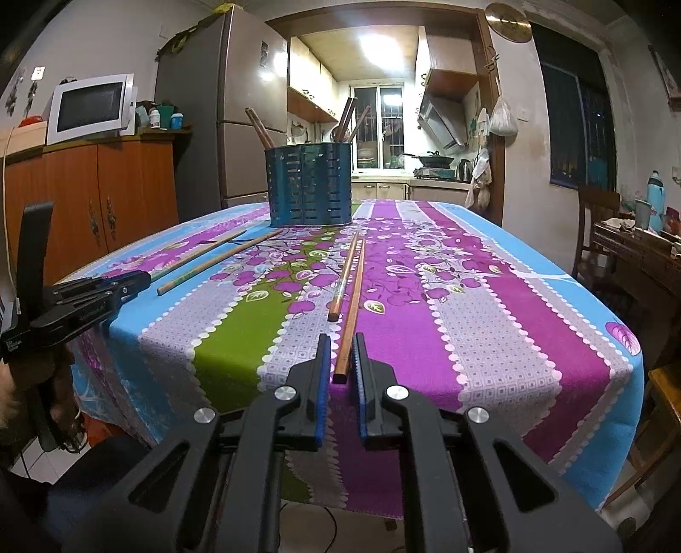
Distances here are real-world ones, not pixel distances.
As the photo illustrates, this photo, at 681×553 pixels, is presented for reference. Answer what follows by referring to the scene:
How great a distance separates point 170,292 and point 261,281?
0.300ft

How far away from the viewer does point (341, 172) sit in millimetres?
391

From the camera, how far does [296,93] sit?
1.912 metres

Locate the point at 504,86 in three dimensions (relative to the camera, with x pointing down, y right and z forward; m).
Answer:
(-1.180, 0.981, 1.003)

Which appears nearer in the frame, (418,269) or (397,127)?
(418,269)

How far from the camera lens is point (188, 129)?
90.7cm

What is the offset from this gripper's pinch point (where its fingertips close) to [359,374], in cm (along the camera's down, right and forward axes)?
(-0.3, 0.5, -4.0)

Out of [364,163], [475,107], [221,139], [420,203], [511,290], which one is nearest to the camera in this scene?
[511,290]

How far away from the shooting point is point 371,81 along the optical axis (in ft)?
9.493

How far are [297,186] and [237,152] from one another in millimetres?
824

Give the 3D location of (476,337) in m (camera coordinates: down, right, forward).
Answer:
(0.033, 0.078, 0.136)

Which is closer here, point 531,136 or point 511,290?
point 511,290

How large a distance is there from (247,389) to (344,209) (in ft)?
1.148

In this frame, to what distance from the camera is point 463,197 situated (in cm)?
159.7

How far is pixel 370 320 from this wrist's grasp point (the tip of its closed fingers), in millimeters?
37

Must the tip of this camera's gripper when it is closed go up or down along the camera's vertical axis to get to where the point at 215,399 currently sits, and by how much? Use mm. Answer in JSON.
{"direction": "down", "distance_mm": 33}

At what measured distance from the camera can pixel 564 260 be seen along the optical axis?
4.306 ft

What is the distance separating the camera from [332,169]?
383 mm

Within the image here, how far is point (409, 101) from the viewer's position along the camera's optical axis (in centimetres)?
294.4

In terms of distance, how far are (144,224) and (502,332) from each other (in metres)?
1.161

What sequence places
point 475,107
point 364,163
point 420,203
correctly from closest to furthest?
point 420,203 → point 475,107 → point 364,163

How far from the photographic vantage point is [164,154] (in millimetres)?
844

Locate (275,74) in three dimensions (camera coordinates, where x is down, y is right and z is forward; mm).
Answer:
(-1160, -371, 1088)

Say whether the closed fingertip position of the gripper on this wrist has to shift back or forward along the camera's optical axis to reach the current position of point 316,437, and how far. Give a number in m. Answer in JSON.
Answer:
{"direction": "back", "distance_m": 0.066}

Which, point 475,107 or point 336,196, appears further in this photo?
point 475,107

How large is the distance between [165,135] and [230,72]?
0.393 meters
